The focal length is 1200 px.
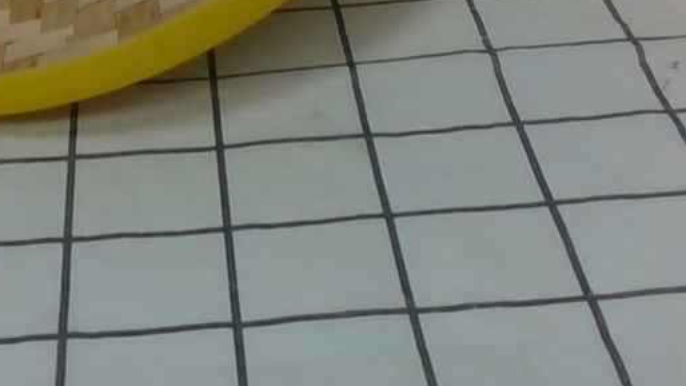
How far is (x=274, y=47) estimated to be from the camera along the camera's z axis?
1.389 ft

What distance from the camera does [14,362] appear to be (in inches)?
12.15

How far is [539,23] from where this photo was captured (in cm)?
43.5

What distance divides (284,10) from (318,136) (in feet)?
0.250

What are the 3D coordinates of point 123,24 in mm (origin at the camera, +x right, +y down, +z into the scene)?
(-73, -56, 398)

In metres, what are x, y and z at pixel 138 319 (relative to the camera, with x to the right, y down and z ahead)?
(-0.055, 0.034, 0.322)

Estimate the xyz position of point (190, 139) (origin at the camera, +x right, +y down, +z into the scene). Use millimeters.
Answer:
(-49, -17, 384)

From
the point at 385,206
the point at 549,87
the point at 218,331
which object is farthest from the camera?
the point at 549,87

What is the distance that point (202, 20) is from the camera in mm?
366

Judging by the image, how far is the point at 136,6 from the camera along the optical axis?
1.331 feet

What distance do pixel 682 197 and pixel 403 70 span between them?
0.100 m

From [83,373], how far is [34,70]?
10.9cm

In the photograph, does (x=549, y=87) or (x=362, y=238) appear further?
(x=549, y=87)

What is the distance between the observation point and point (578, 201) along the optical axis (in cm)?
36.3

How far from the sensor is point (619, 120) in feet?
1.292

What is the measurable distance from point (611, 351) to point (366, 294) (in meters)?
0.065

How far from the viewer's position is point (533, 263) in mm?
343

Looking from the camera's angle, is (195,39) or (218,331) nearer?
(218,331)

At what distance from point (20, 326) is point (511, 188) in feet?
0.491

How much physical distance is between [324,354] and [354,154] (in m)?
0.085

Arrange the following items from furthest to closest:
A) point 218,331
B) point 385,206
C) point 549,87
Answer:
point 549,87
point 385,206
point 218,331

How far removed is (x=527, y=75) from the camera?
1.349 feet

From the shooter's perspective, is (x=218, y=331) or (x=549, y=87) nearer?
(x=218, y=331)
